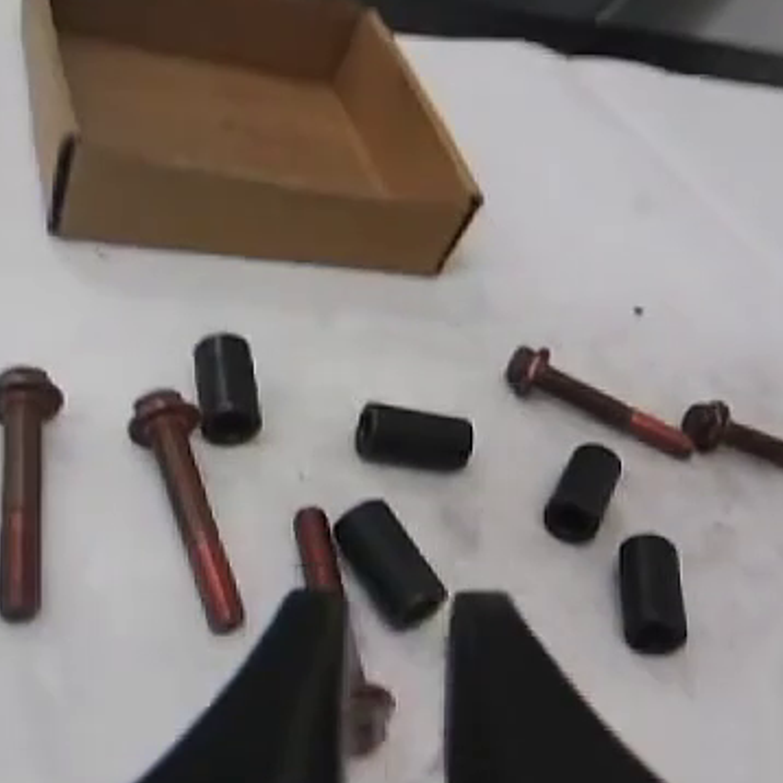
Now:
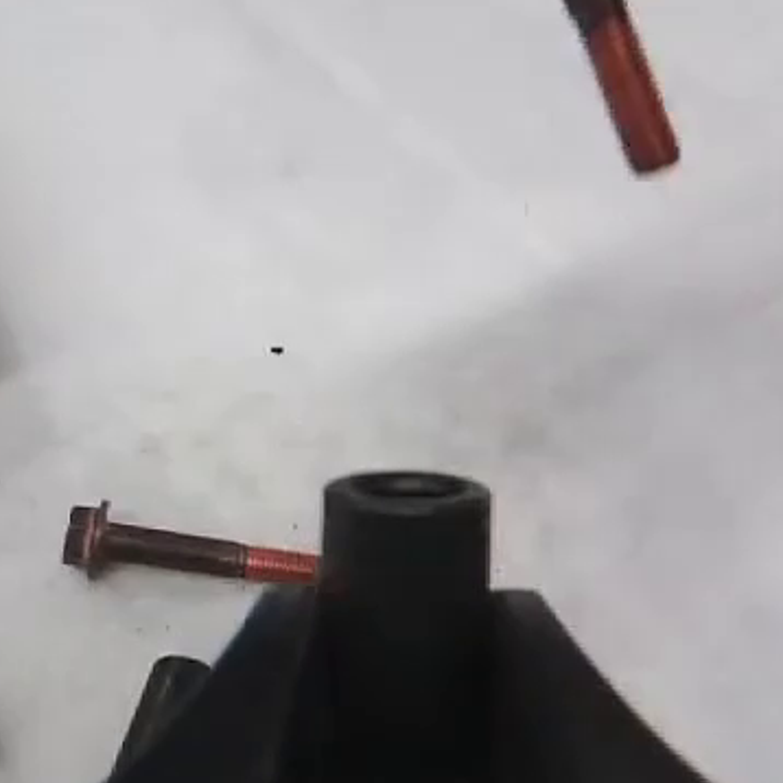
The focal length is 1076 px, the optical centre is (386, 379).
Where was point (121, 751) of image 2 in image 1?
[554, 493]
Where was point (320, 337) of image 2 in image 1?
[669, 314]
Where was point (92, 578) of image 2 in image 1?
[523, 395]
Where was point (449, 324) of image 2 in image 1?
[761, 334]
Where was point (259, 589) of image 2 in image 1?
[633, 441]
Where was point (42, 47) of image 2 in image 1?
[470, 92]
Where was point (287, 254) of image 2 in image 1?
[642, 258]
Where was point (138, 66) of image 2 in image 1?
[535, 121]
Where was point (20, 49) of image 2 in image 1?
[455, 89]
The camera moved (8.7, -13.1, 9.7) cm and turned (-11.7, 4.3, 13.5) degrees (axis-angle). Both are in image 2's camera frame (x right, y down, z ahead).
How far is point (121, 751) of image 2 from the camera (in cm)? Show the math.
Match in image 1: (554, 493)
Lens distortion: small
Without the rotation = (554, 493) rotated by (11.7, -4.3, -13.5) degrees = (469, 242)
Shift in y = 242 - 751 = -509 px
Pixels from centre = 242 - 379 = -137 px
Depth = (focal length × move down - pixels from centre × move ahead) / shift = (1076 × (-13.1) - (-137) × 9.7) / (-509) = (-14095.6 - (-1328.9)) / (-509) = -12766.7 / (-509) = 25.1 cm
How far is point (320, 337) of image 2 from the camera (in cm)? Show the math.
Match in image 1: (669, 314)
Lens distortion: small
Without the rotation = (669, 314) rotated by (11.7, -4.3, -13.5) degrees = (544, 35)
Shift in y = 35 - 337 = -302 px
Pixels from centre = 35 - 379 = -344 px
Depth = (focal length × move down - pixels from centre × move ahead) / shift = (1076 × (-13.1) - (-344) × 9.7) / (-302) = (-14095.6 - (-3336.8)) / (-302) = -10758.8 / (-302) = 35.6 cm
